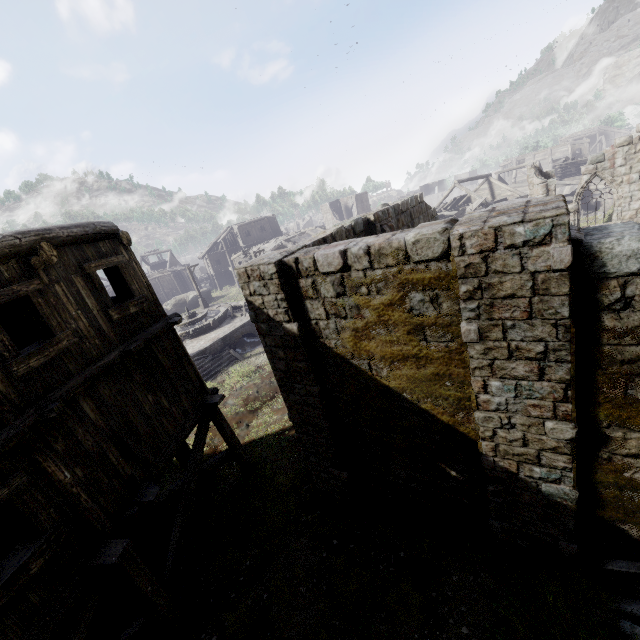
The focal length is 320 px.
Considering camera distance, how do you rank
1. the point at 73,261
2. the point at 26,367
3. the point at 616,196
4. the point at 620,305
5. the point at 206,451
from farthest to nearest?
1. the point at 616,196
2. the point at 206,451
3. the point at 73,261
4. the point at 26,367
5. the point at 620,305

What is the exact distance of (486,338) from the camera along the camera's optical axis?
476 centimetres

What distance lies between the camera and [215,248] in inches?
2115

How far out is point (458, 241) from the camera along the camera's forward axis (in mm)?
4375

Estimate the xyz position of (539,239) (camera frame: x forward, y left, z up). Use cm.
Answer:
(389, -267, 98)

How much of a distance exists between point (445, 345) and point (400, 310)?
3.19 ft

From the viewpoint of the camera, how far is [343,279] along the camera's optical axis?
19.9 feet

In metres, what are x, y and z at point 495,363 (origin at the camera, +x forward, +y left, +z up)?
(4.86, -2.67, -0.66)

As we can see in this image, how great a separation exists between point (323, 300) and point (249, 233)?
47.7 meters

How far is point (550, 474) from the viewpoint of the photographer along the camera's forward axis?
5.20 m

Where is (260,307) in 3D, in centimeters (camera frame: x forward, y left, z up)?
(728, 135, 28)

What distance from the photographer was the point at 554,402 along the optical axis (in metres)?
4.66

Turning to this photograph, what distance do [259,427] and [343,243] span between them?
12.0 meters

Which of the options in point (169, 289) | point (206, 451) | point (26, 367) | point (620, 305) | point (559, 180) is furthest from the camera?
point (169, 289)

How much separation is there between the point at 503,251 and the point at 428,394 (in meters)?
3.05

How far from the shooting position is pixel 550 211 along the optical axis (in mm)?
3861

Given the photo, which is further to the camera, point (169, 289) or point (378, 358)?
point (169, 289)

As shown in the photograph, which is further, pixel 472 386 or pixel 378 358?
pixel 378 358

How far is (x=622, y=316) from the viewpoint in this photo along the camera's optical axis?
407 cm

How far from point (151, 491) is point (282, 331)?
451 centimetres

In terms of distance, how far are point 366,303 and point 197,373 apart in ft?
22.1

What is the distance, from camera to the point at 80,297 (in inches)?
277

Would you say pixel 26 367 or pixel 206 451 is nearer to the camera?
pixel 26 367
